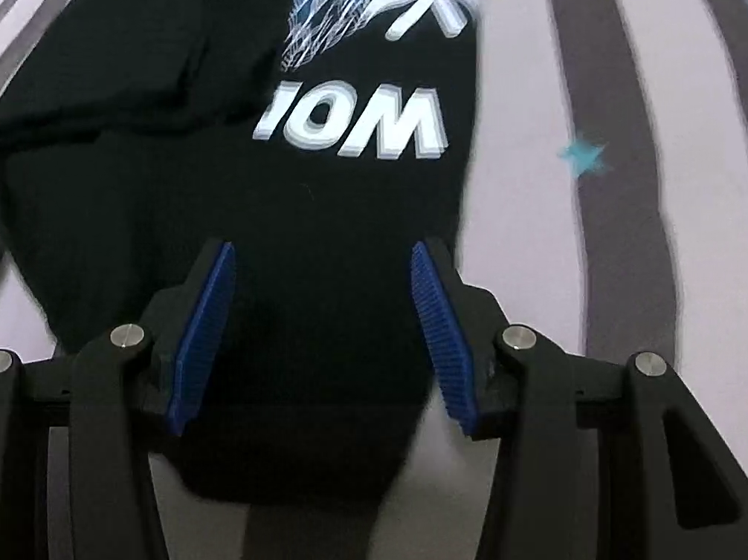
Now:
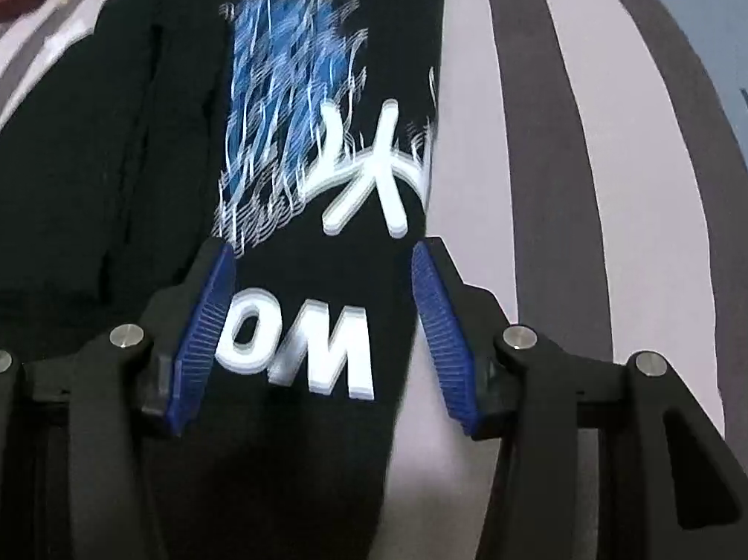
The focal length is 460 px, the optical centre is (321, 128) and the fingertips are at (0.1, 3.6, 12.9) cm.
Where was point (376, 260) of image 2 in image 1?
[438, 55]
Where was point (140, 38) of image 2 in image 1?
out of view
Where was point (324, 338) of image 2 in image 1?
[393, 115]
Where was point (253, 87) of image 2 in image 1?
out of view
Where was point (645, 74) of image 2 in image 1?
out of view
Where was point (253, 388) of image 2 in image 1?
[322, 171]
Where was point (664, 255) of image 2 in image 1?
[696, 79]
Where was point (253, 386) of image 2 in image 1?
[322, 168]
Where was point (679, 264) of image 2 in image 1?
[709, 90]
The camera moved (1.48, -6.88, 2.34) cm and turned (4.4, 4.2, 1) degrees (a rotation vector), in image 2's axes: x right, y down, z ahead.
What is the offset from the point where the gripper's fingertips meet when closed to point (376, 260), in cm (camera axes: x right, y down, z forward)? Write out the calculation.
Same point in image 1: (438, 55)
Lens distortion: small
Without the rotation = (438, 55) rotated by (-4.4, -4.2, -1) degrees = (401, 90)
Shift in y = 90 − 260 = -170 px
Pixels from centre = 90 − 128 = -38 px
Depth = (focal length × move down − pixels from centre × move ahead) ÷ shift = (460 × (-6.88) − (-38) × 2.34) ÷ (-170) = (-3164.8 − (-88.92)) ÷ (-170) = -3075.88 ÷ (-170) = 18.1 cm
Right of the camera ≈ 2.2 cm
Down from the camera ≈ 5.4 cm
Offset = (right, down, depth) − fingertips = (2.2, 5.4, 18.1) − (0.1, 3.6, 12.9) = (2.1, 1.8, 5.2) cm
Between the fingers? no
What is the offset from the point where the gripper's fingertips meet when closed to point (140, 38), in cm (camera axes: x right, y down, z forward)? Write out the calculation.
Same point in image 1: out of view, so can't triangulate
Estimated depth ≈ 28.8 cm
Right of the camera ≈ -12.2 cm
Down from the camera ≈ -6.1 cm
Offset = (right, down, depth) − fingertips = (-12.2, -6.1, 28.8) − (0.1, 3.6, 12.9) = (-12.3, -9.7, 15.9) cm
Between the fingers? no
